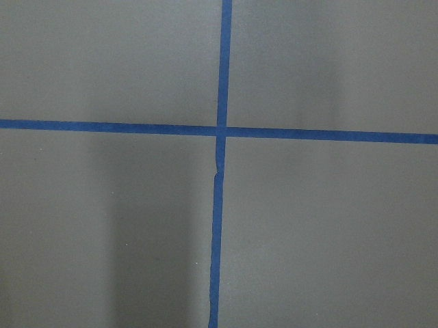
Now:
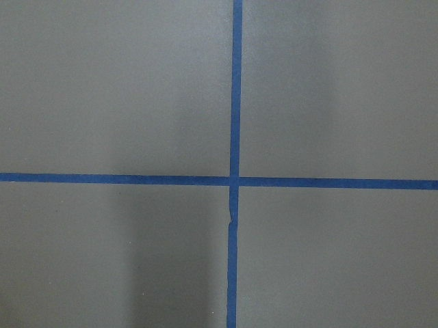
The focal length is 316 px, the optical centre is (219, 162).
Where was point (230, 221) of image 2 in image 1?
[217, 172]
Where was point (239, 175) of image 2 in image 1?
[227, 125]
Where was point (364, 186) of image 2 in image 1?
[355, 138]
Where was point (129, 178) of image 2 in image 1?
[111, 125]
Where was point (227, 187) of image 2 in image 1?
[214, 137]
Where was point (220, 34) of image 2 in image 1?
out of view
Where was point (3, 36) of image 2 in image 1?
out of view
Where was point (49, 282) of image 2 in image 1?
[30, 232]
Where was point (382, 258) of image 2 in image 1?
[369, 212]
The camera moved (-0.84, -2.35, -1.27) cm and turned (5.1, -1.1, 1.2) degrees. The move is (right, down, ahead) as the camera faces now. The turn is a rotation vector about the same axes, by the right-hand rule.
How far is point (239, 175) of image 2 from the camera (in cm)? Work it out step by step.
Match in image 1: (227, 125)
Lens distortion: small
With the camera's turn undone = (227, 125) rotated by (-5.1, 1.1, -1.2) degrees = (233, 153)
Parallax in y = 153 - 175 = -22 px
Pixels from centre = 153 - 162 = -9 px
Depth = (focal length × move down - pixels from centre × move ahead) / parallax = (316 × (-2.35) - (-9) × (-1.27)) / (-22) = (-742.6 - 11.43) / (-22) = -754.03 / (-22) = 34.3 cm
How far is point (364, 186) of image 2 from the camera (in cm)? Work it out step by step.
Match in image 1: (355, 138)
Lens distortion: small
With the camera's turn undone = (355, 138) rotated by (-5.1, 1.1, -1.2) degrees = (362, 163)
Parallax in y = 163 - 186 = -23 px
Pixels from centre = 163 - 162 = 1 px
Depth = (focal length × move down - pixels from centre × move ahead) / parallax = (316 × (-2.35) - 1 × (-1.27)) / (-23) = (-742.6 - (-1.27)) / (-23) = -741.33 / (-23) = 32.2 cm
